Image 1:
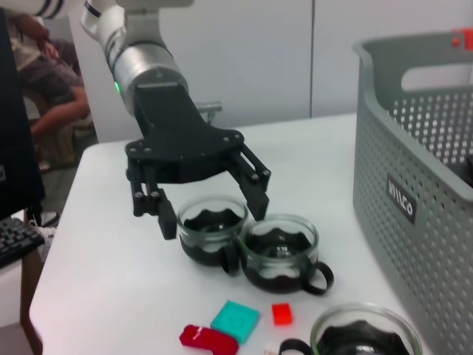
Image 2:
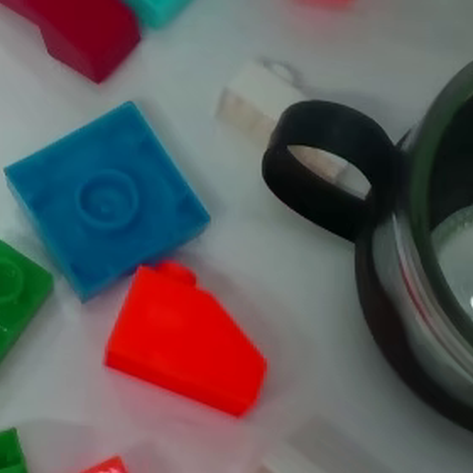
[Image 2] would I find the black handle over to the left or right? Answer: right
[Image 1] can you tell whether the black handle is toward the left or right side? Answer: right
